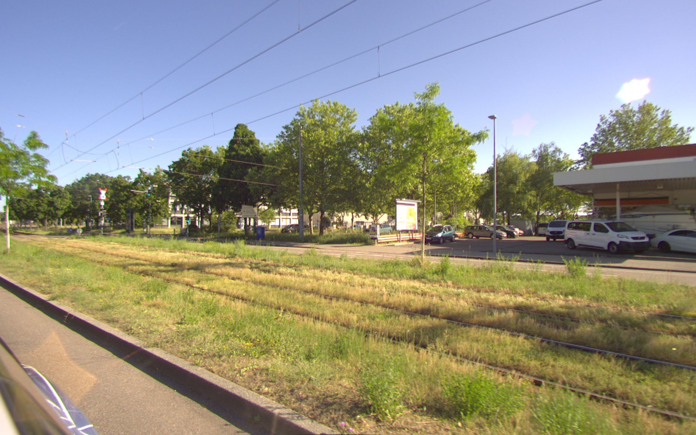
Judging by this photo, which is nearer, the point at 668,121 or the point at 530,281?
the point at 530,281

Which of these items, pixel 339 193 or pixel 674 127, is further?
pixel 674 127

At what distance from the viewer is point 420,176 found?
511 inches

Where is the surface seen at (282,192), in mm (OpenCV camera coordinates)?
(-7553, -2863, 45432)

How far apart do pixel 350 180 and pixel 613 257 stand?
24.5 metres

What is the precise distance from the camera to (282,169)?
123 ft

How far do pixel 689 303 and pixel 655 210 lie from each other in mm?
21908

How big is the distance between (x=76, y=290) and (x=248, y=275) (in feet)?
14.6

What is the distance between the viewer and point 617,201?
24350mm

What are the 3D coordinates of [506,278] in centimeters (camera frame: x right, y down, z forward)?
(470, 173, 1040)

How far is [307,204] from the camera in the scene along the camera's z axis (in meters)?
36.3

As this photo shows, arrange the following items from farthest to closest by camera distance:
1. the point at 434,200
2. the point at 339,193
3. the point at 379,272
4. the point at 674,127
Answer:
1. the point at 674,127
2. the point at 339,193
3. the point at 434,200
4. the point at 379,272

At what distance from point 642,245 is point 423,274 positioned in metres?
16.9

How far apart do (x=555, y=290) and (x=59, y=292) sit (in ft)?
36.4

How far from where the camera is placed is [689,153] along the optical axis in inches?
1051

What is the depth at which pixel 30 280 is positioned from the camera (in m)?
9.60

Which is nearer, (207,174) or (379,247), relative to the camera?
(379,247)

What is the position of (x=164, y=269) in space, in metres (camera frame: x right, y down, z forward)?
(-7.00, 2.02, 14.24)

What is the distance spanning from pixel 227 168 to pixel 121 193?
4584cm

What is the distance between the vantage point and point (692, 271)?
15.0 metres

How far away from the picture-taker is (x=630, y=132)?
5104cm

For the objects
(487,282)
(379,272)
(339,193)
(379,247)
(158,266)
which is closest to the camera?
(487,282)

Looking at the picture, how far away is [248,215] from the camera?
44.1 m
